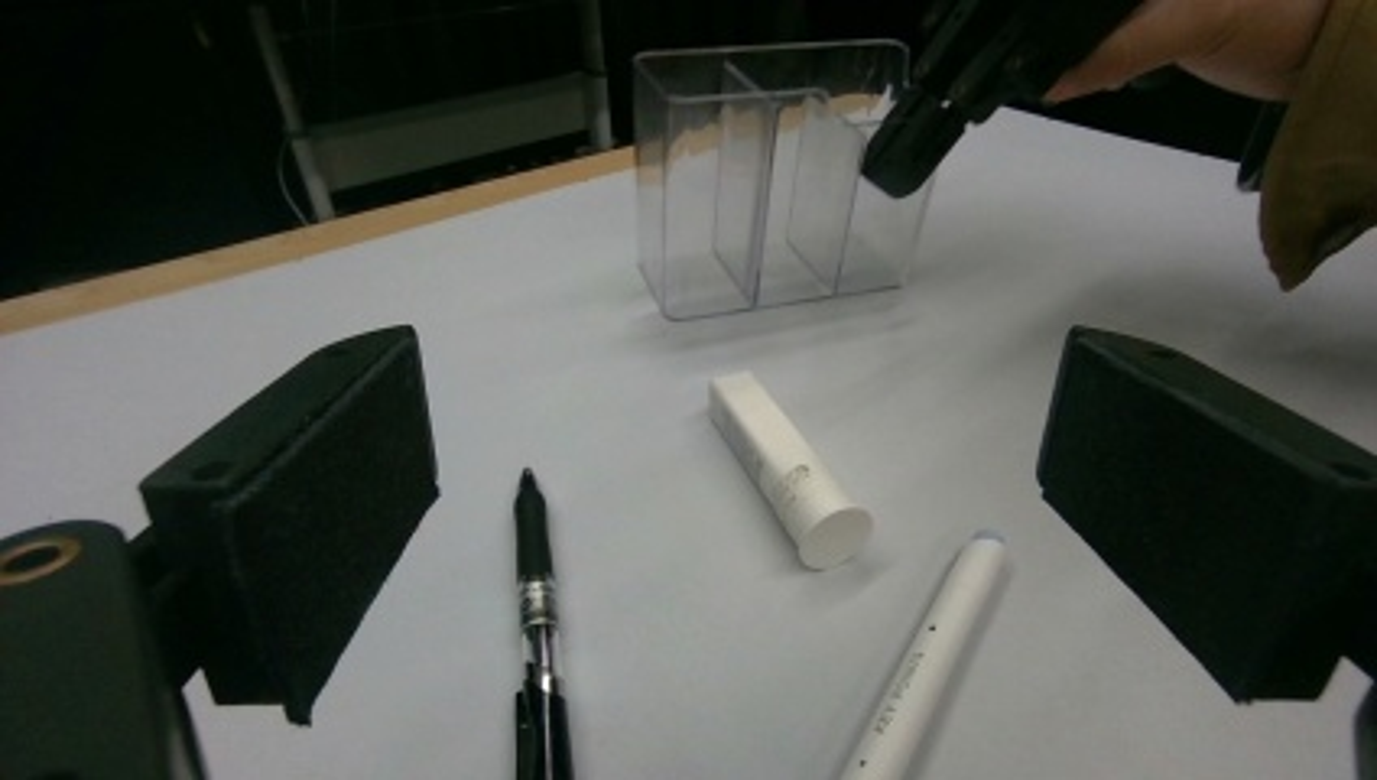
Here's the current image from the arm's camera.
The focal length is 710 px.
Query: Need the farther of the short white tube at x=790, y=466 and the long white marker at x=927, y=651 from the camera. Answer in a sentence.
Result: Between the short white tube at x=790, y=466 and the long white marker at x=927, y=651, the object deeper in the scene is the short white tube.
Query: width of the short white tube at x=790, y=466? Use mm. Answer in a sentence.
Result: In reality, the short white tube at x=790, y=466 is 23mm wide.
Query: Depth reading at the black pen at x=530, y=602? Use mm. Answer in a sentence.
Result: Looking through the camera, the black pen at x=530, y=602 is about 217mm away.
